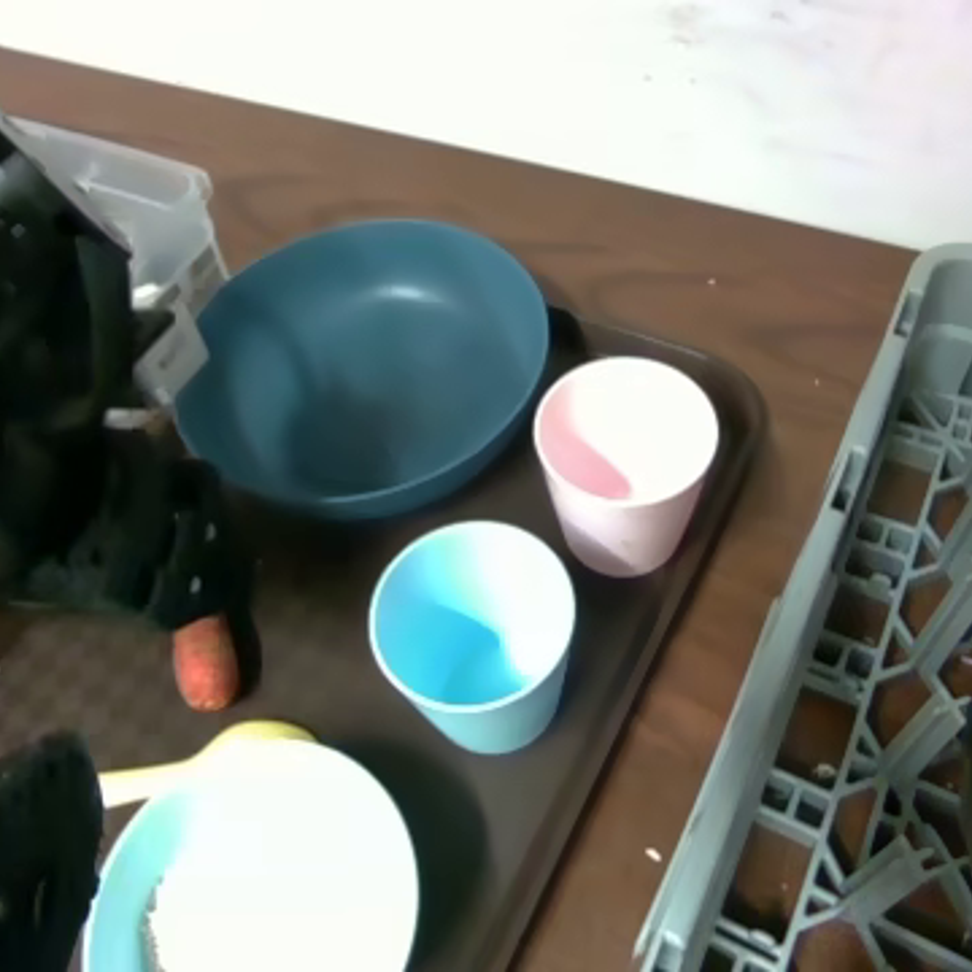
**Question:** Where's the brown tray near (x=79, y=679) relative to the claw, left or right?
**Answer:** left

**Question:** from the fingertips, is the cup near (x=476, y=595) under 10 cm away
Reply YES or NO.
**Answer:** NO

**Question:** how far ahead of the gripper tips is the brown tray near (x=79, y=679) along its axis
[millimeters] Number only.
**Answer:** 265

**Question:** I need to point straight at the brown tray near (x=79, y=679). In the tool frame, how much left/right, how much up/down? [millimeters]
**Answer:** left by 208, then down by 186

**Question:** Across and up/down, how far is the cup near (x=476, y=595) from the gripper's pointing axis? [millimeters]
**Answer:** left by 17, then down by 122

